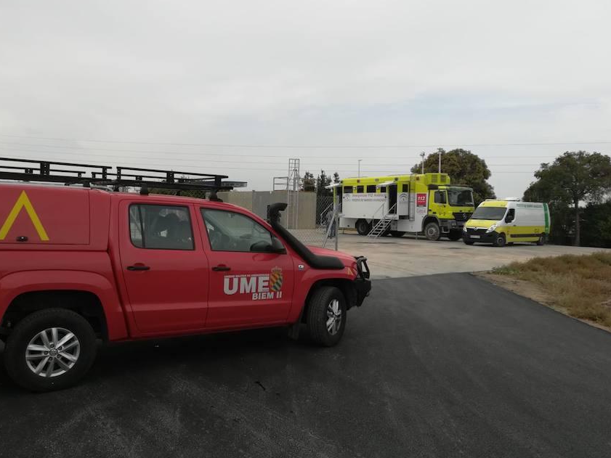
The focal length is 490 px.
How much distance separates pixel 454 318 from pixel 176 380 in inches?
189

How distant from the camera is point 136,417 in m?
3.66

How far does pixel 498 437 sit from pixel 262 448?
1.69 meters

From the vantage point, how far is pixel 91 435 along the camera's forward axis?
11.0ft

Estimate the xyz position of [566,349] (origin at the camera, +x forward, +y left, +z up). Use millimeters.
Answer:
(6171, -3254, -1506)

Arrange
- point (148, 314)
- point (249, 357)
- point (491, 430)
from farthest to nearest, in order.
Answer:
point (249, 357) → point (148, 314) → point (491, 430)

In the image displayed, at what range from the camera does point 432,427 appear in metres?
3.65

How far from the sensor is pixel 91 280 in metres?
4.16

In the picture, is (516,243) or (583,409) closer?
(583,409)

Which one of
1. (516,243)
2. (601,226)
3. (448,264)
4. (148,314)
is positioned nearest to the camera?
(148,314)

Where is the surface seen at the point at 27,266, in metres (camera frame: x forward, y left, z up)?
(3.94, 2.25, -0.30)

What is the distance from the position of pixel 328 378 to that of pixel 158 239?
2079 mm

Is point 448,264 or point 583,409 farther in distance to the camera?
point 448,264

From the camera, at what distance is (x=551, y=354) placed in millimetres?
5882

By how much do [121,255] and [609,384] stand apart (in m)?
4.81

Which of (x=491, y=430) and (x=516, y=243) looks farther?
(x=516, y=243)

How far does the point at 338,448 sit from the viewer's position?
330cm

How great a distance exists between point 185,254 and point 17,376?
1.69 m

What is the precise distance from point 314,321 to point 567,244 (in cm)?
4657

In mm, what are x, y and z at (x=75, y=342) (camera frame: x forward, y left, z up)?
(4160, 1961, -971)

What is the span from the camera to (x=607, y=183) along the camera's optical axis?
4353 centimetres

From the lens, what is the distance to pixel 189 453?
316 cm

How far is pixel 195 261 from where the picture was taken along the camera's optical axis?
471 cm
